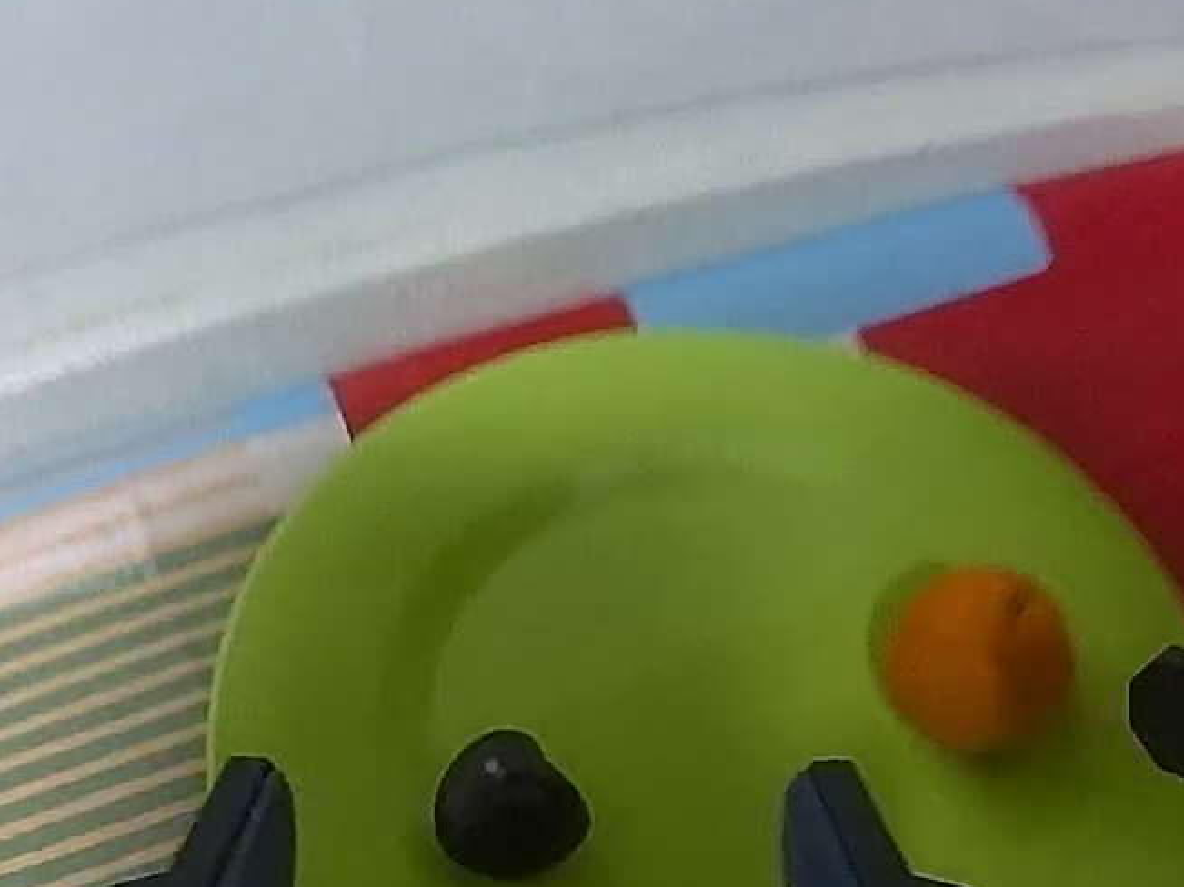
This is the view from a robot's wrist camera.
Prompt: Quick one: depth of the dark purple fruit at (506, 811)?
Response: around 0.20 m

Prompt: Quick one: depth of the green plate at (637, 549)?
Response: around 0.26 m

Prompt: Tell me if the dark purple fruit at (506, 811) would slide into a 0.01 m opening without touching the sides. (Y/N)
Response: N

